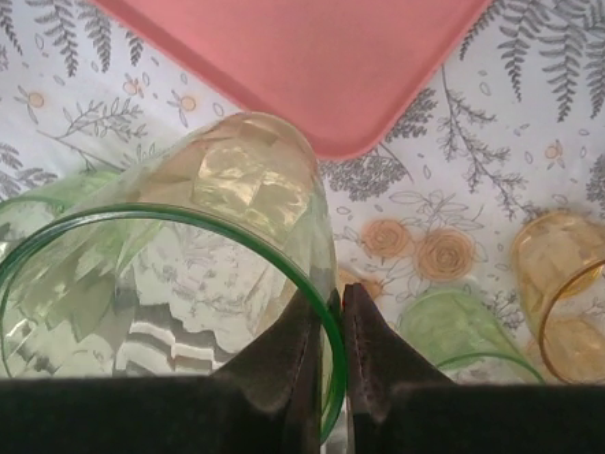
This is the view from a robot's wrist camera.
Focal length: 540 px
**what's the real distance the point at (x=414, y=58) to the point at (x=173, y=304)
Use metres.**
0.204 m

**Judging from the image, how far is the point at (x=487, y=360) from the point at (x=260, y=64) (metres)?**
0.206 m

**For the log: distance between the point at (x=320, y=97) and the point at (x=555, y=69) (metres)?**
0.137 m

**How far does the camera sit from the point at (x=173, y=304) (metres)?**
0.171 m

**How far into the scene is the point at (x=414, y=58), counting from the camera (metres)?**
0.300 m

